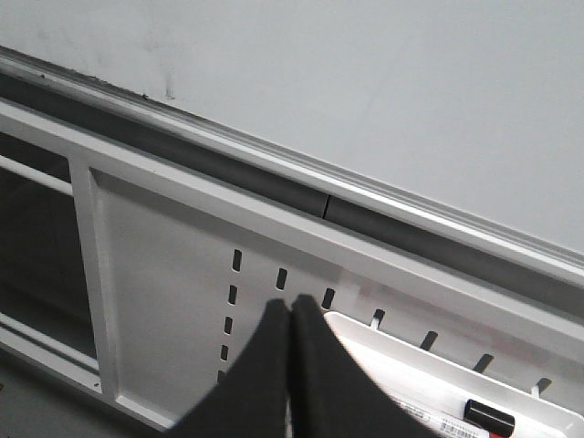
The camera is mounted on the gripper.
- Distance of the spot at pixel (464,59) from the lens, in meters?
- The camera is 0.218 meters from the spot at pixel (464,59).
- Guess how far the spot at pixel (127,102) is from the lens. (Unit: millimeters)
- That's 305 millimeters.
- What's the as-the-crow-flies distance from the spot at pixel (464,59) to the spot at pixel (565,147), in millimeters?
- Best guess: 67 millimeters.
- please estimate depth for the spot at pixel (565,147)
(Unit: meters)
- The camera is 0.224 meters from the spot at pixel (565,147).
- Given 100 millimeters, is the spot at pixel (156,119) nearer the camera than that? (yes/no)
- no
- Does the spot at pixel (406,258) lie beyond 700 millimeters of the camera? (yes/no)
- no
